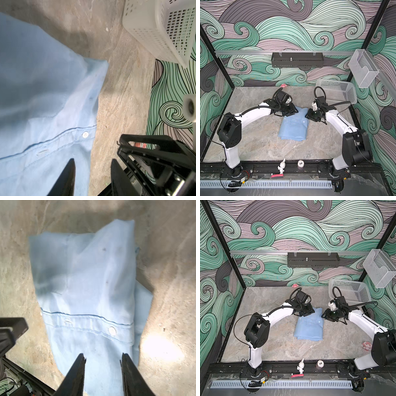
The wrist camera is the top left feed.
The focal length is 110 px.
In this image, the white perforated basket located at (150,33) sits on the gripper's right.
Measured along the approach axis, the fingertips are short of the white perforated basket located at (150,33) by 0.236 m.
